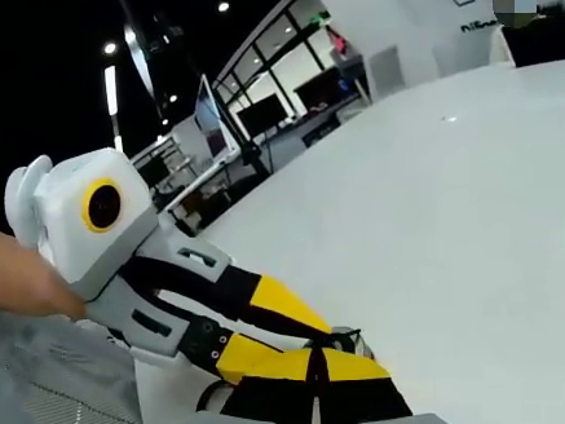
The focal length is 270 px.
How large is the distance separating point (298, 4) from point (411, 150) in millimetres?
3400

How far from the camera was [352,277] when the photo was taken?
0.203 metres

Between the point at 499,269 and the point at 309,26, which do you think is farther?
the point at 309,26

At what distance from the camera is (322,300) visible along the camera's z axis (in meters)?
0.199

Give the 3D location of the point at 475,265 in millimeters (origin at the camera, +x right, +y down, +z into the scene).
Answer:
(119, 34, 137)

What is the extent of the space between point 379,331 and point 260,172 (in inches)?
29.49

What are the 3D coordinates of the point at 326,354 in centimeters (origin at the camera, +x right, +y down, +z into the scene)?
(1.6, 5.6, 9.6)

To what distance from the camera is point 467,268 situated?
0.460 ft

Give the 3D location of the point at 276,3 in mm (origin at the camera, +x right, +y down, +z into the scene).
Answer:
(-171, -2572, 2664)

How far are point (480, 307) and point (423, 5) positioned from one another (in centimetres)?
228.5

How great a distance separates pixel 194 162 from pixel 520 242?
15.284 feet

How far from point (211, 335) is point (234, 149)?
64.5 centimetres

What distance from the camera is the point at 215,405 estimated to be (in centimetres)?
15.7

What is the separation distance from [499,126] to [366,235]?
0.247 meters

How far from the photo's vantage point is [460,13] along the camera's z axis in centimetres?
127.6

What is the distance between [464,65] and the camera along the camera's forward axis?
149.0 centimetres

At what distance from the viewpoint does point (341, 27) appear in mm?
2032

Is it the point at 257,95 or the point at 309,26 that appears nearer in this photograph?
the point at 309,26

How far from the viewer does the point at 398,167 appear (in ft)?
1.074

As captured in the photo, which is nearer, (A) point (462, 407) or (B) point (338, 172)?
(A) point (462, 407)

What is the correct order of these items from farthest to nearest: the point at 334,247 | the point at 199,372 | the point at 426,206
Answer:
the point at 334,247
the point at 426,206
the point at 199,372

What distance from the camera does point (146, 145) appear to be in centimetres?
422.4

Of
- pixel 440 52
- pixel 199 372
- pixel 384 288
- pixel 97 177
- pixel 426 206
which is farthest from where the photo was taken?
pixel 440 52
